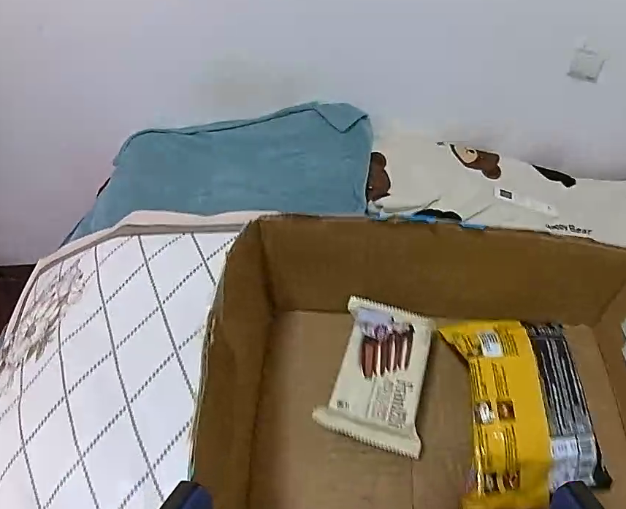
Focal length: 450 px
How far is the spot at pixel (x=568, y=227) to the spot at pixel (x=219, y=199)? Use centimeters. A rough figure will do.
Approx. 82cm

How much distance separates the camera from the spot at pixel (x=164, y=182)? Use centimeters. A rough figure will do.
Approx. 110cm

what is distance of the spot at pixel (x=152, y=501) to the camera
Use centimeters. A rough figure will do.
Approx. 28cm

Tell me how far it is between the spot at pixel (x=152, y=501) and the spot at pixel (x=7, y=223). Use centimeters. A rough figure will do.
Approx. 174cm

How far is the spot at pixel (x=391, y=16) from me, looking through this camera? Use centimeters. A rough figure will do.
Approx. 93cm

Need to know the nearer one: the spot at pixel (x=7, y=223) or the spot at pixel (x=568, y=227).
The spot at pixel (x=568, y=227)

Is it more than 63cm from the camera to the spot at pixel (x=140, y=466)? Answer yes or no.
No

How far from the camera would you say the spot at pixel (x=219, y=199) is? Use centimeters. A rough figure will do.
Approx. 105cm

